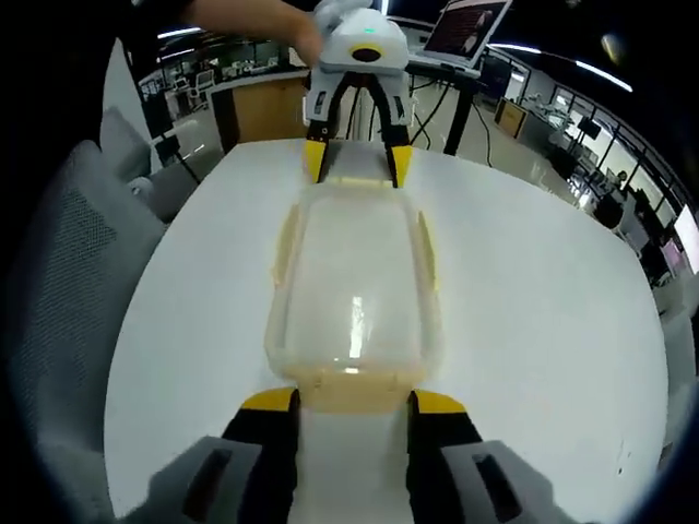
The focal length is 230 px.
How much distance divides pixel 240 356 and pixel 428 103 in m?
3.984

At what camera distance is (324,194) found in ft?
0.700

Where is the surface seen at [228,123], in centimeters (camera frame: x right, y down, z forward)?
(-100.7, -129.7, 137.4)

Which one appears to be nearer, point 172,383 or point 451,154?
point 172,383

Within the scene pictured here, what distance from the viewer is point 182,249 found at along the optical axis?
0.173 meters

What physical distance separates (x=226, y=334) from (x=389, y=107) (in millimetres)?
237

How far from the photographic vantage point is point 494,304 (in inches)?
6.34

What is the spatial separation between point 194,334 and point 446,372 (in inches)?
6.84

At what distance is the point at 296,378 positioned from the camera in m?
0.117

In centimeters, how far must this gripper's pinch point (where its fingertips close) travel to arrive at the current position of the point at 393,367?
1.5

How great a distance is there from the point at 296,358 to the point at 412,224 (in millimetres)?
149

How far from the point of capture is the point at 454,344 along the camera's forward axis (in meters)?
0.142

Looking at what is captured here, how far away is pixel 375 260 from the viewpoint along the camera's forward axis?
17.4 centimetres

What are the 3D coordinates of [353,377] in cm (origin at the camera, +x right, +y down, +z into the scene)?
(0.1, 5.1, 11.5)

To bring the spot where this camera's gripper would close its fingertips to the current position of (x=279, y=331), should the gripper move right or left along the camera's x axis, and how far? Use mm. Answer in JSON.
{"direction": "left", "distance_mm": 57}

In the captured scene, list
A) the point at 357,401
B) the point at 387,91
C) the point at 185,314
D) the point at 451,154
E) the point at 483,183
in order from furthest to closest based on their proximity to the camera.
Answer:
the point at 451,154 → the point at 483,183 → the point at 387,91 → the point at 185,314 → the point at 357,401

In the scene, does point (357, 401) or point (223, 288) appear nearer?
point (357, 401)

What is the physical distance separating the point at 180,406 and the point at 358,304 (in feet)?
0.477

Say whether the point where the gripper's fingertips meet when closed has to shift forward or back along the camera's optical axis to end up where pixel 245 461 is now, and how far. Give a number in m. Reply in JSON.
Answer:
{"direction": "back", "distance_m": 0.083}

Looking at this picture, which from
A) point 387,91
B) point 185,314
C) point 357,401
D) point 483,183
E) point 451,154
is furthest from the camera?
point 451,154

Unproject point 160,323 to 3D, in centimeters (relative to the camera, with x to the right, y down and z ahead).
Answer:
(-15.1, 3.4, 13.4)

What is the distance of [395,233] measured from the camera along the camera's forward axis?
0.627 feet

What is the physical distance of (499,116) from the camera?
295.5 centimetres

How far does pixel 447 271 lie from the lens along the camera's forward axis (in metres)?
0.175

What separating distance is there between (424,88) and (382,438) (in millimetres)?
4109

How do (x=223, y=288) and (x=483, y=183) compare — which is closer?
(x=223, y=288)

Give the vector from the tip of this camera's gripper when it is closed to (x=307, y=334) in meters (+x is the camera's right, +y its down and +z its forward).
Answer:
(-0.038, -0.021, 0.012)
